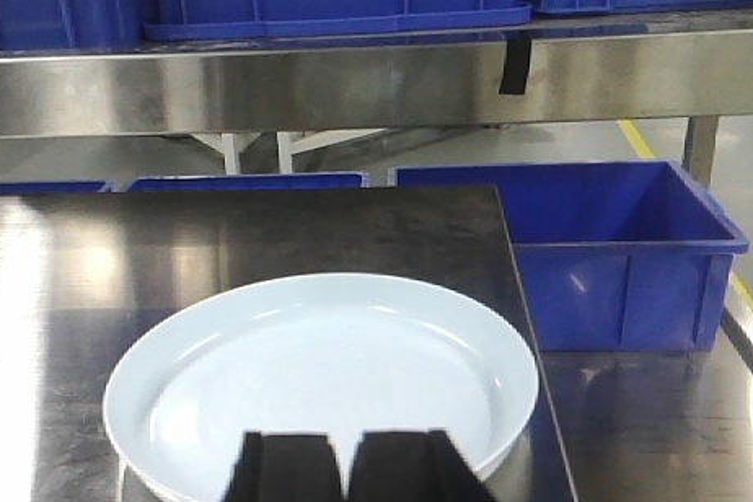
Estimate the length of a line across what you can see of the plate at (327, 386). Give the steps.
Physical size ~ 18.0 cm
Edges: (104, 421), (531, 355)
Size in pixels = sqrt((531 - 104)**2 + (421 - 355)**2) = 432 px
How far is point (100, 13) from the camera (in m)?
0.660
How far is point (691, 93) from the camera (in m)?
0.560
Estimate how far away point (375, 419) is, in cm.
34.8
